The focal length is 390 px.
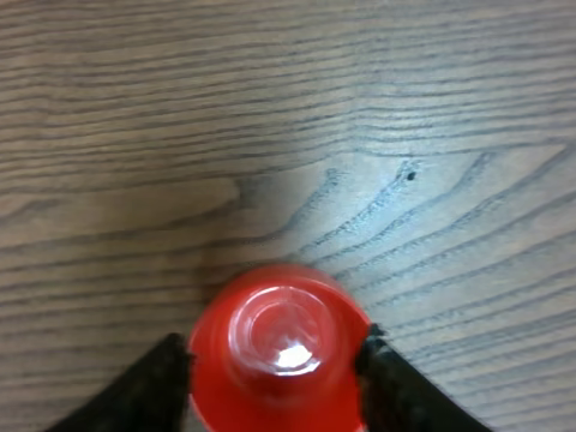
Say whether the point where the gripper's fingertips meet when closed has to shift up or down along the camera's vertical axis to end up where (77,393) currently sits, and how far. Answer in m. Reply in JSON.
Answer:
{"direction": "down", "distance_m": 0.038}

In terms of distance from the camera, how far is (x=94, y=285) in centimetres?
15.6

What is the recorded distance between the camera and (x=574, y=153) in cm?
15.4

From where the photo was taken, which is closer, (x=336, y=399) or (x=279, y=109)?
(x=336, y=399)

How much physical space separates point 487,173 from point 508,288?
46mm

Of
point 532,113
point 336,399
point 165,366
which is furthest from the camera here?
point 532,113

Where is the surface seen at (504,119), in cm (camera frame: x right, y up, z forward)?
(8.5, 3.8, 15.4)

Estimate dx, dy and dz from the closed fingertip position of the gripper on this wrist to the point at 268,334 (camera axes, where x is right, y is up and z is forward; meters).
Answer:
(-0.004, -0.005, 0.034)

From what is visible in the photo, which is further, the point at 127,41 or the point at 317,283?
the point at 127,41

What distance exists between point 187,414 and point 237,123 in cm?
11.8

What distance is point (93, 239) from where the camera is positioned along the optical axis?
0.512 feet

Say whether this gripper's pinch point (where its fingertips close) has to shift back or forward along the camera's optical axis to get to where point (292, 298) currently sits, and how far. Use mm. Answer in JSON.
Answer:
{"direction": "forward", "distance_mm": 34}

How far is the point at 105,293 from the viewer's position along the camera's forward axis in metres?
0.156

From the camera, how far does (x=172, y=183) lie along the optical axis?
0.510 feet

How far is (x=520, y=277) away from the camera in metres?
0.155

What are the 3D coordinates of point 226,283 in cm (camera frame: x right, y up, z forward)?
(-2.5, -2.7, 15.5)

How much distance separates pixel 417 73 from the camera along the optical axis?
0.155 m

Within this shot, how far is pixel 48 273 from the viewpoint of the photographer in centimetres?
15.6

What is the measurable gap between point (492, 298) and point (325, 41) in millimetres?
121

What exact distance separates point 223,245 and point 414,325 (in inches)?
3.24

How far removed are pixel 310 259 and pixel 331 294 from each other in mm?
30

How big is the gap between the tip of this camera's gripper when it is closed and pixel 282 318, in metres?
0.034

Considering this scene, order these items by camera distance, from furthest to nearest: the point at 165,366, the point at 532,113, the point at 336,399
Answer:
1. the point at 532,113
2. the point at 336,399
3. the point at 165,366

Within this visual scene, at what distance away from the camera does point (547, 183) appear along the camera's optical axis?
6.08 inches

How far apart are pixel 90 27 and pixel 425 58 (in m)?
0.135

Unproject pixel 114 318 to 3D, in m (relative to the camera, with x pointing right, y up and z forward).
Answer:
(-0.070, -0.042, 0.156)

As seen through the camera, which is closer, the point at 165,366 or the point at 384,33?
the point at 165,366
